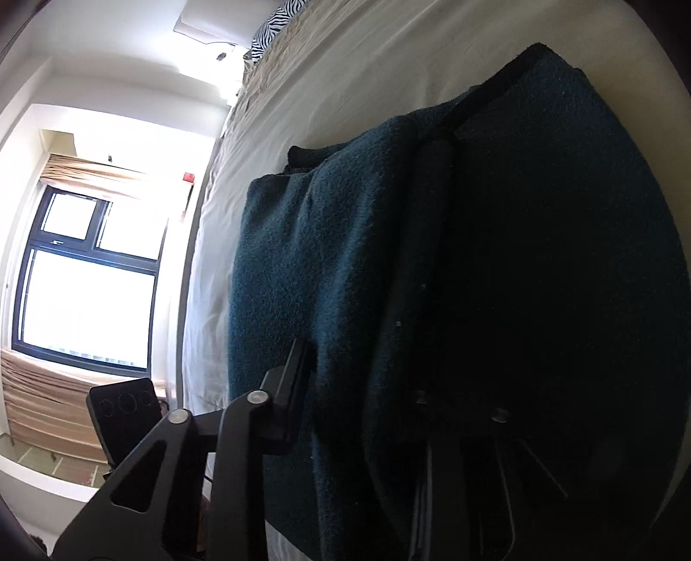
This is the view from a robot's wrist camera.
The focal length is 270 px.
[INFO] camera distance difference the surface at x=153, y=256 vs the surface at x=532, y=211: 7.1 feet
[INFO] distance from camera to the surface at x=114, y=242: 6.5 feet
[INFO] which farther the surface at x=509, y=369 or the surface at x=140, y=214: The surface at x=140, y=214
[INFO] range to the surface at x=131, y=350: 6.4 feet
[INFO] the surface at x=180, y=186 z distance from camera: 7.5 feet
